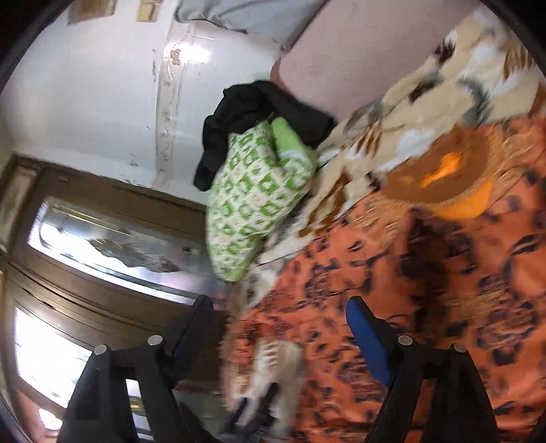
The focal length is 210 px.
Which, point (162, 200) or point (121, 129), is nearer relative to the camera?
point (121, 129)

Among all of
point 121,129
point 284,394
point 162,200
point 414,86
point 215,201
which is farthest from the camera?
point 162,200

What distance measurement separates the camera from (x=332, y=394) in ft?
0.765

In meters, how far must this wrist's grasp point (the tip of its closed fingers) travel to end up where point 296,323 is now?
0.267

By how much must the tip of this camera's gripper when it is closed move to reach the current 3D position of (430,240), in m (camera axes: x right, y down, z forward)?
(0.169, -0.036, 0.058)

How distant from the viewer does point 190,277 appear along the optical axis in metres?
1.086

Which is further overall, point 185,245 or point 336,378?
point 185,245

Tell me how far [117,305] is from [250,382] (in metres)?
0.845

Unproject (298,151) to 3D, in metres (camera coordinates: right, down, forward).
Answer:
(0.046, -0.189, 0.418)

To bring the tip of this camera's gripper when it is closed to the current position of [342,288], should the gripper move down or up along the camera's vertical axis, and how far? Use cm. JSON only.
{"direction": "down", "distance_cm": 3.7}

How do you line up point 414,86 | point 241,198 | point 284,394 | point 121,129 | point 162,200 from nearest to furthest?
point 414,86
point 284,394
point 241,198
point 121,129
point 162,200

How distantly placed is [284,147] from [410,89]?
307 mm

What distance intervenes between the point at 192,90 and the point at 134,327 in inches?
44.70

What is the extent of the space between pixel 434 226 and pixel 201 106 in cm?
86.9

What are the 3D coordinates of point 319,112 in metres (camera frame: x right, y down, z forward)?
(0.090, -0.268, 0.376)

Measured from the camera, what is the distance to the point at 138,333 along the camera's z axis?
2.738 feet

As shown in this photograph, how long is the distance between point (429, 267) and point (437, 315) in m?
0.053

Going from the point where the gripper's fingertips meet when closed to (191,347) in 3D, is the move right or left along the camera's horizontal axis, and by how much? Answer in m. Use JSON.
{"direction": "left", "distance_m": 0.038}

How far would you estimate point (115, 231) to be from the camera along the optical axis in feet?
3.092

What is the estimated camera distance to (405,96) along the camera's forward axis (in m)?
0.250

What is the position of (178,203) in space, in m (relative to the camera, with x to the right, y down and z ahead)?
(-0.601, -0.222, 1.162)

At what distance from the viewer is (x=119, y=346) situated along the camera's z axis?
753 mm

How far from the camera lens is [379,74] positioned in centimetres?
26.1

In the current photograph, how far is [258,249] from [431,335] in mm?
524

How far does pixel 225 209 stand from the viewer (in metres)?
0.538

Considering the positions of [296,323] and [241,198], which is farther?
[241,198]

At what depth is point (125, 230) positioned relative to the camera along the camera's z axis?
0.975 metres
